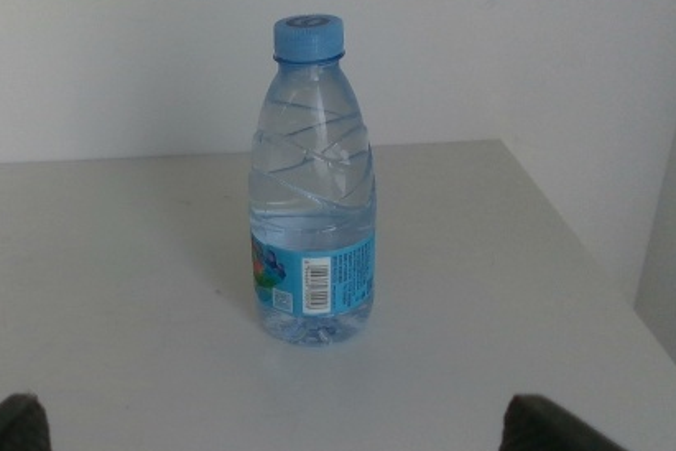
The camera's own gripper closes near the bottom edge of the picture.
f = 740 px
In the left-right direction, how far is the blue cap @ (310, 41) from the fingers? 0.024 m right
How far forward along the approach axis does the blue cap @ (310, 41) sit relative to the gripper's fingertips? 0.232 m
